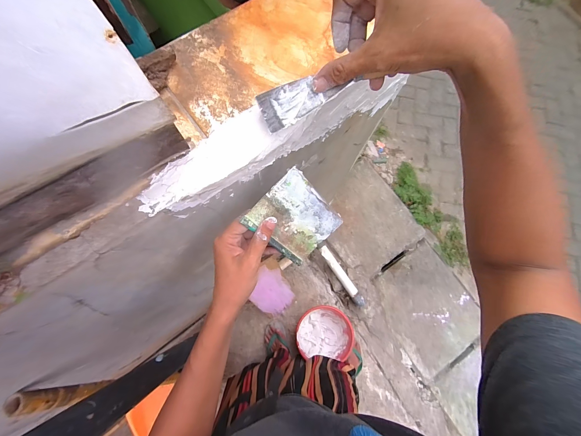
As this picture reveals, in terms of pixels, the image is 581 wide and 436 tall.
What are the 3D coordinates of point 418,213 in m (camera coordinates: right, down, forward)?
(0.700, -0.025, 1.417)

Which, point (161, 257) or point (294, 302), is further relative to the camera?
point (294, 302)

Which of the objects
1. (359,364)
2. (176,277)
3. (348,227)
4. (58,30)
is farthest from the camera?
(348,227)

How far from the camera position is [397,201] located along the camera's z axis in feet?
4.655

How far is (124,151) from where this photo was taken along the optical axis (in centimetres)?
19.5

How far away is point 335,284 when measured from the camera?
4.220 feet

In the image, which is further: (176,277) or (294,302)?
(294,302)

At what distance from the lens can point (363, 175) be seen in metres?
1.460

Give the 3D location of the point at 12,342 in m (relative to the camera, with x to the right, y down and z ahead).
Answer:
(-0.267, 0.120, 0.250)

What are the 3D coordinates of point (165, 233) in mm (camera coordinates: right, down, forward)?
(-132, 16, 275)

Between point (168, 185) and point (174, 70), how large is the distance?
0.125 metres

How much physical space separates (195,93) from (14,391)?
48.2cm

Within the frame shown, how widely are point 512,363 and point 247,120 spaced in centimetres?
29.7

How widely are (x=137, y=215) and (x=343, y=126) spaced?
0.280m

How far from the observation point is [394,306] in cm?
131.3

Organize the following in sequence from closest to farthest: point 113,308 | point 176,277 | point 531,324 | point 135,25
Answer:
point 531,324, point 135,25, point 113,308, point 176,277

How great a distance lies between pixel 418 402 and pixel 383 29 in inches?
61.05

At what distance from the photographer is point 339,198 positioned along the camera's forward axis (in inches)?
53.86

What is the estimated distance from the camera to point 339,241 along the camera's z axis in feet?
4.660

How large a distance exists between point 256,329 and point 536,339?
112.0cm

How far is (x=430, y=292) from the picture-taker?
1.312 m

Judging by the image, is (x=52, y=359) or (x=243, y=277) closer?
(x=243, y=277)

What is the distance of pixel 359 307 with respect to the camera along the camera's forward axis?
50.60 inches
